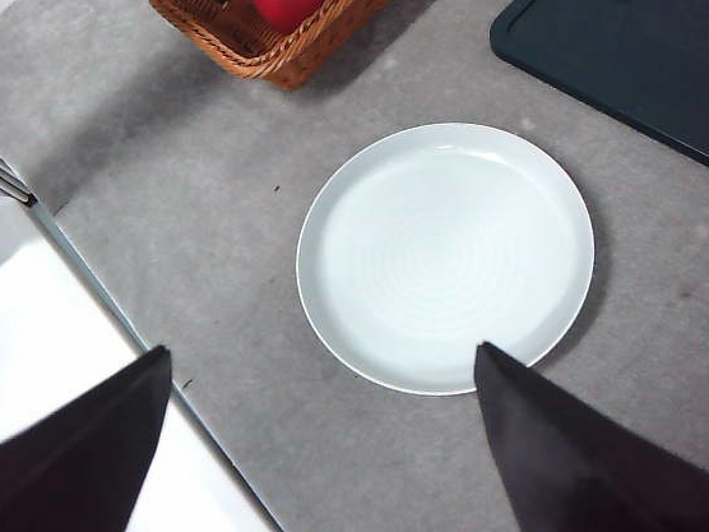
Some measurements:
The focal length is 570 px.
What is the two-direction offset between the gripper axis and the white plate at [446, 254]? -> Right 0.081 m, then down 0.083 m.
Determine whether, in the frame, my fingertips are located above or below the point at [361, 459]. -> Above.
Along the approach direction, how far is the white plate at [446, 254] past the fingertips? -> 0.240 m.
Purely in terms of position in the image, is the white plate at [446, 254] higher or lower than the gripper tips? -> Higher.
